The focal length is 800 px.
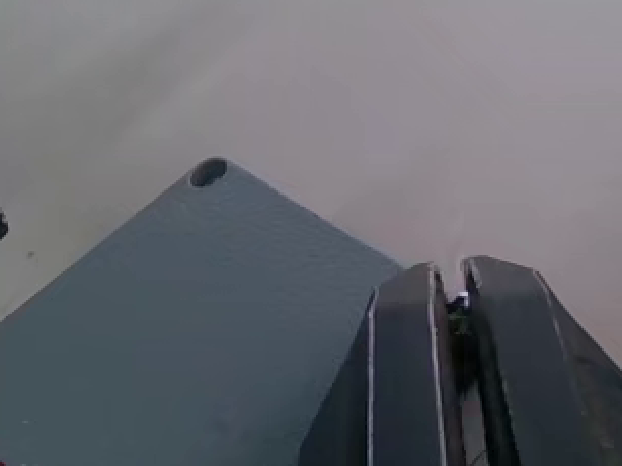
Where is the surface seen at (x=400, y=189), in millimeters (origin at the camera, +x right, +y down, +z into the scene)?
(23, -11, 205)

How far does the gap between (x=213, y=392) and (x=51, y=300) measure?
0.035 m

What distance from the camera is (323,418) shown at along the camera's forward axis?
0.277 ft

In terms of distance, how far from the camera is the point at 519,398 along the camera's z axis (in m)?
0.069

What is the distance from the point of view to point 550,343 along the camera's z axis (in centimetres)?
7.5

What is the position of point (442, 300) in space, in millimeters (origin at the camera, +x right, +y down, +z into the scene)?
(17, 9, 100)

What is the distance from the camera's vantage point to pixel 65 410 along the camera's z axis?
4.56 inches

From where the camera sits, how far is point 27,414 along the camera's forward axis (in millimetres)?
117

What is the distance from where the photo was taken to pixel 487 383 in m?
0.075

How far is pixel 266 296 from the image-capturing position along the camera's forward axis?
0.120 meters

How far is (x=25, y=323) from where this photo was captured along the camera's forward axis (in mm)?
130

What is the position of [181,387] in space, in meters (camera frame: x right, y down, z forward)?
(-0.018, 0.022, 0.114)

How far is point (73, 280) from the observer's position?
5.22 inches
